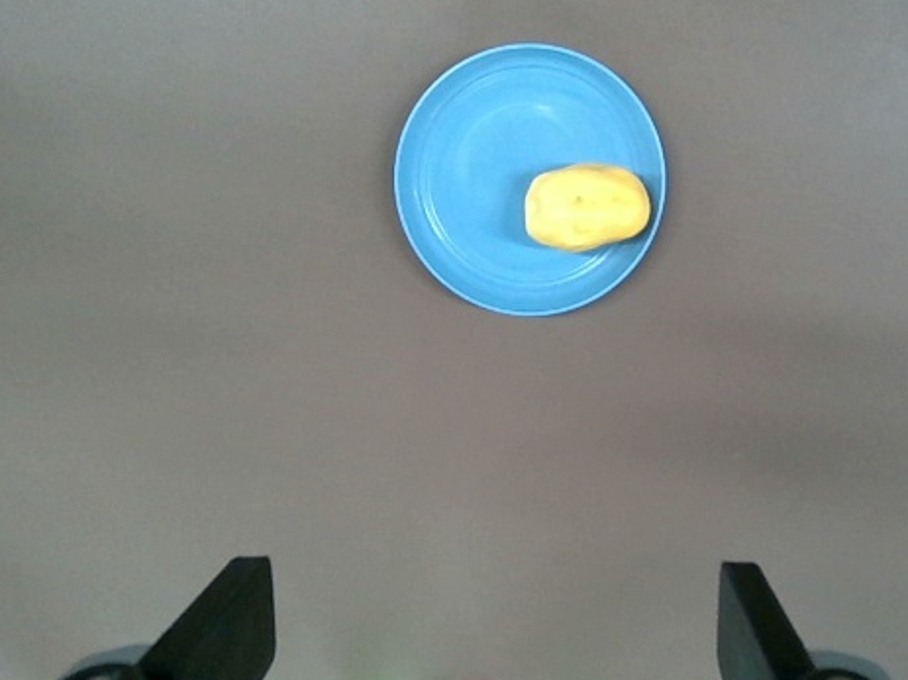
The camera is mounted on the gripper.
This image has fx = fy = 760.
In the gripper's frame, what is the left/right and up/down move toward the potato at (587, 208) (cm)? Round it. It's 4 cm right and 8 cm up in the gripper's frame.
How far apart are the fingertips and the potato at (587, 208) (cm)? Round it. About 40 cm from the potato at (587, 208).
